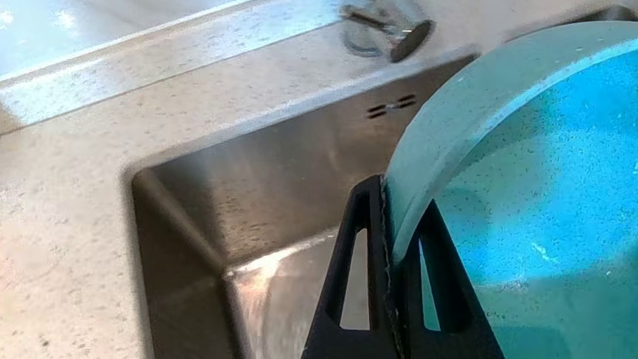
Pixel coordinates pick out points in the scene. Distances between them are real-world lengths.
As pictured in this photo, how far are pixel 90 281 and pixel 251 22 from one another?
27.5 cm

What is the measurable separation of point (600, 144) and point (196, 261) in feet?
1.281

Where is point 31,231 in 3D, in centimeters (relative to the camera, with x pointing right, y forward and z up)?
(-22.9, 37.2, -4.2)

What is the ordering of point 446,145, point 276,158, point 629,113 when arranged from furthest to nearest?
point 276,158, point 629,113, point 446,145

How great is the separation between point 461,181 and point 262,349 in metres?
0.395

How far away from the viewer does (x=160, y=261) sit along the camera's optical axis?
0.378 metres

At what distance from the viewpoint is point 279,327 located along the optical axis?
1.632 feet

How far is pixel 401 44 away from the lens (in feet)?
1.240

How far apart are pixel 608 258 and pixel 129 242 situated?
32.1cm

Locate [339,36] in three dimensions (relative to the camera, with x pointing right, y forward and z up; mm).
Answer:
(21, 470, 143)

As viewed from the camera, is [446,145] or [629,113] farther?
[629,113]

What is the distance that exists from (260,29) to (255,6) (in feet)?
0.073

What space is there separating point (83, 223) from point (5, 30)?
6.93 inches

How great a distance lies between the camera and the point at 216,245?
492 mm

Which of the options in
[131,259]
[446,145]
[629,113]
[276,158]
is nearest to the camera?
[446,145]

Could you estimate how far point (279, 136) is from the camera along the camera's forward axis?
426mm

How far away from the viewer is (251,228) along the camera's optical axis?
0.487 metres

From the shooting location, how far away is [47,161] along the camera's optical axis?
0.420 metres

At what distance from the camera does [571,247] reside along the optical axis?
157mm

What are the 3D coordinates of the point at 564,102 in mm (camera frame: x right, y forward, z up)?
(75, 138, 23)

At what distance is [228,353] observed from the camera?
44.1 centimetres

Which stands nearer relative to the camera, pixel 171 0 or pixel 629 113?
pixel 629 113

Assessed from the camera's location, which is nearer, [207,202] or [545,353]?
[545,353]
